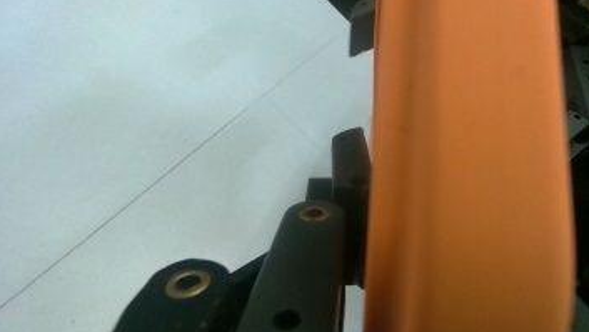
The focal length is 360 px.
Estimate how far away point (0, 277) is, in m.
0.15
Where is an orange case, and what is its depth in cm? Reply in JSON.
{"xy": [469, 261], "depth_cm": 5.0}
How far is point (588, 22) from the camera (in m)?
0.17
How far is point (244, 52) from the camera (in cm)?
32.5
